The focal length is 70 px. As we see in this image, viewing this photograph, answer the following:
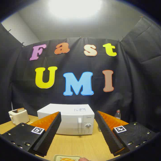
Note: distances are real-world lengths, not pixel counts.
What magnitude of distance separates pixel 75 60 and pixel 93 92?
49.9cm

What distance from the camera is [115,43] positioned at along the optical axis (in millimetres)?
960

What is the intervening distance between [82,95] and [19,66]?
105.5 cm

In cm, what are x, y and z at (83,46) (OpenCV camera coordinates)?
(3.9, -55.5, 93.6)

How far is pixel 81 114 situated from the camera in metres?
0.416

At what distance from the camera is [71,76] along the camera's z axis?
0.849 meters

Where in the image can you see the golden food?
(67, 159)

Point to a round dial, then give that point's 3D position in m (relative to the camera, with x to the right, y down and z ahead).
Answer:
[88, 125], at (0.054, 0.339, 0.392)

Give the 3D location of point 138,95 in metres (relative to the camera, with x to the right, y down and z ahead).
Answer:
(0.668, 0.181, 0.620)

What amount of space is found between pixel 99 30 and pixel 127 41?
1245 mm

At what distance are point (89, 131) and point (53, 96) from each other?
1.956ft

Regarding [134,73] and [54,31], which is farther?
[54,31]

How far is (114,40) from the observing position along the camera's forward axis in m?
0.983

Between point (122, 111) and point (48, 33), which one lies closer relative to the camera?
point (122, 111)

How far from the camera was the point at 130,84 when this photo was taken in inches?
30.09

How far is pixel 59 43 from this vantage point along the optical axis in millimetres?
959

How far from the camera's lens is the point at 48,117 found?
0.109 m

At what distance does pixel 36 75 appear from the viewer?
832mm

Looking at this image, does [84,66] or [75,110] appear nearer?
[75,110]
